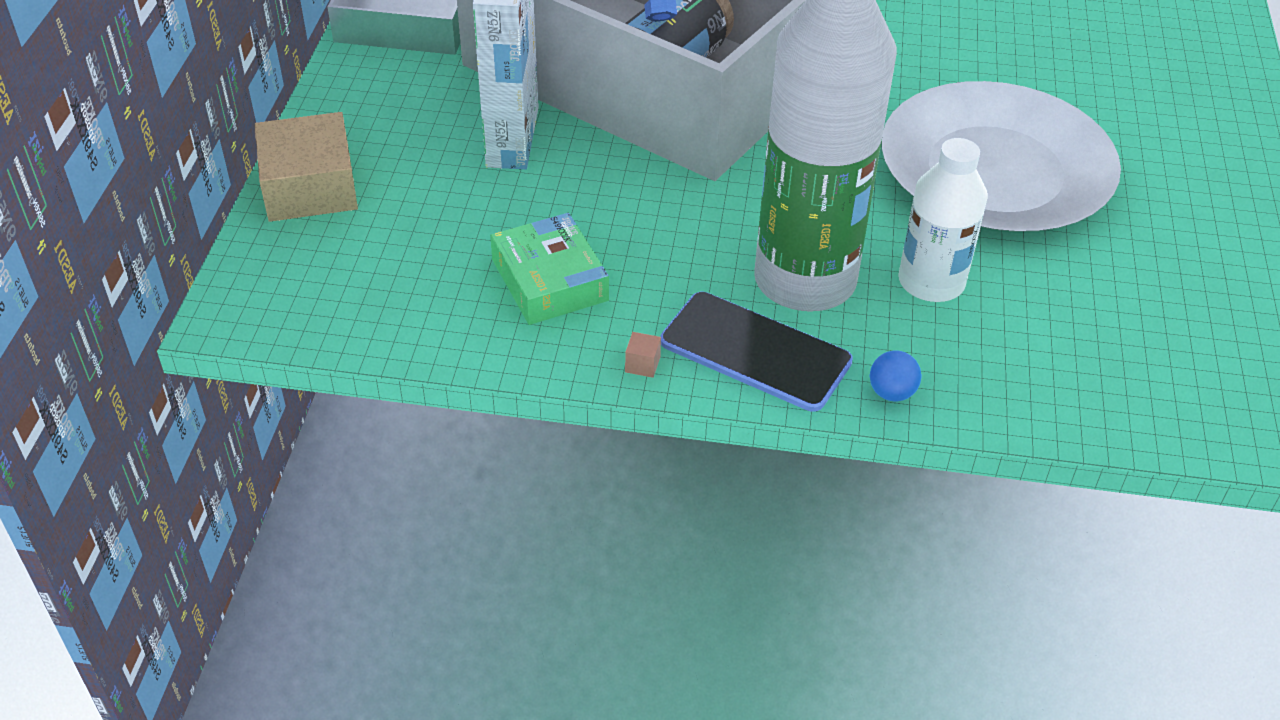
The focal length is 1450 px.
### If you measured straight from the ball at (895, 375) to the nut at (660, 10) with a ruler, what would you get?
Roughly 0.4 m

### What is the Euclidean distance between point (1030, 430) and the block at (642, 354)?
Roughly 0.3 m

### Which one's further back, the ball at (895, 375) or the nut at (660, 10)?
The nut

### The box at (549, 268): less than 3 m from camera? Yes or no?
Yes

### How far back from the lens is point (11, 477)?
Roughly 1.3 m

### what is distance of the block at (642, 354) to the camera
Roughly 1.1 m

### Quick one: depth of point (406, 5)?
Roughly 1.5 m

